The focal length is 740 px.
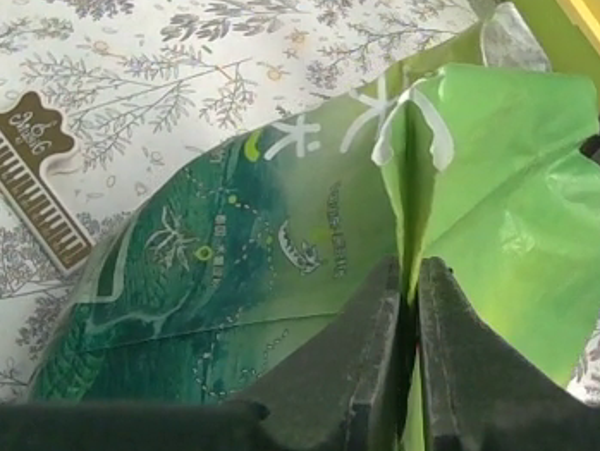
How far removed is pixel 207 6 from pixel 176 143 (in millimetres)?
118

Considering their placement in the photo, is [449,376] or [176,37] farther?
[176,37]

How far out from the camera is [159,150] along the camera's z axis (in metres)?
0.439

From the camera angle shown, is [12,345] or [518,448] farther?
[12,345]

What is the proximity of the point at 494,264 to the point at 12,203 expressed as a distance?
0.942ft

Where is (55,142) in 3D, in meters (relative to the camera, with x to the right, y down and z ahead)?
(-0.125, -0.045, 0.411)

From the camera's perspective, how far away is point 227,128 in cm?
46.2

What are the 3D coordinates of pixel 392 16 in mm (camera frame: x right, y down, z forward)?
(73, -162, 562)

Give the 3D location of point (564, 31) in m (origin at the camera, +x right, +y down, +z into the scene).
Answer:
(0.202, -0.148, 0.535)

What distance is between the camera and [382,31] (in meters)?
0.550

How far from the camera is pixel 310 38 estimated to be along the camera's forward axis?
522 mm

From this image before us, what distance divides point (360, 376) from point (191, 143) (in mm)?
374

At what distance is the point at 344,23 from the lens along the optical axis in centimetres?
54.1

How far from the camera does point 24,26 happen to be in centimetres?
45.4

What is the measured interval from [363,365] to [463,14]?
0.550 meters

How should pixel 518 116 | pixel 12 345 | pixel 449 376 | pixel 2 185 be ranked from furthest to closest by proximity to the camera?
pixel 2 185 → pixel 12 345 → pixel 518 116 → pixel 449 376

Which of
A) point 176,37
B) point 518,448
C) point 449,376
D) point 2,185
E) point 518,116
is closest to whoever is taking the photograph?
point 518,448

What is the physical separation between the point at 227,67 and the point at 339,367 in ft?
1.363

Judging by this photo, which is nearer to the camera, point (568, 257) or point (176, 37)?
point (568, 257)

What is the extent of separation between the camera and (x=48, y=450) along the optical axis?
0.115ft

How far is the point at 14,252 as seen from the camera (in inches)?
15.28

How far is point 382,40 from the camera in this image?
54.5cm

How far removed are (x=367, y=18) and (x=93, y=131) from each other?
22.7 cm
